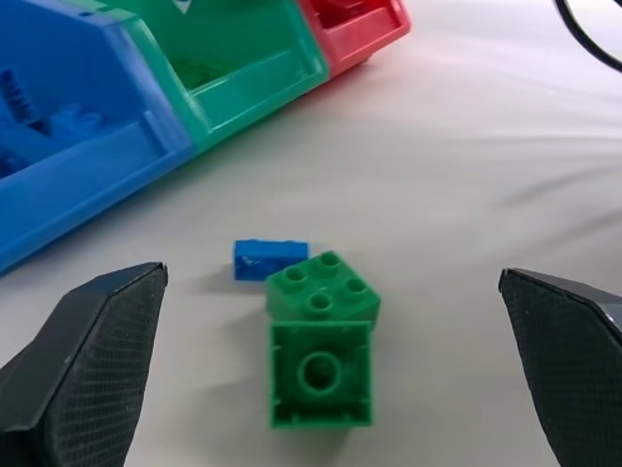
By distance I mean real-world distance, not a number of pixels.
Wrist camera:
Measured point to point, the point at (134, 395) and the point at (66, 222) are 13.3 cm apart.
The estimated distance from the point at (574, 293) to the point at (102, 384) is 7.4 cm.
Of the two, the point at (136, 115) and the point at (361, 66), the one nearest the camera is the point at (136, 115).
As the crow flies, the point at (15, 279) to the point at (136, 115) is 8.7 cm.
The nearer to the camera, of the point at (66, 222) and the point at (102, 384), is the point at (102, 384).
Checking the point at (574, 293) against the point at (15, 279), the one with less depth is the point at (574, 293).
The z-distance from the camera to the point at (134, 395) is 8.2 cm.
